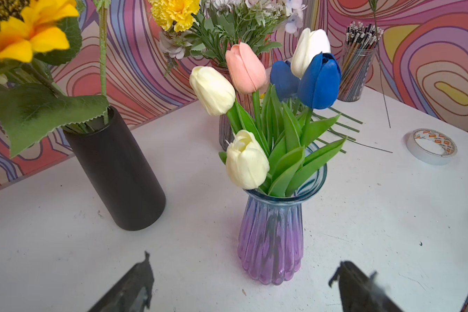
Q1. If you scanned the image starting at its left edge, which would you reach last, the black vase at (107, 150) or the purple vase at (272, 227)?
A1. the purple vase

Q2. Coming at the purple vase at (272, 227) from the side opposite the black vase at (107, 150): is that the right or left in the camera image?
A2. right

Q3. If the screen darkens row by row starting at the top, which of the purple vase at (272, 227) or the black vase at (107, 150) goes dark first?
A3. the black vase

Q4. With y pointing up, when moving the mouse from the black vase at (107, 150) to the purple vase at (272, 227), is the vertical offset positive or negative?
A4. negative

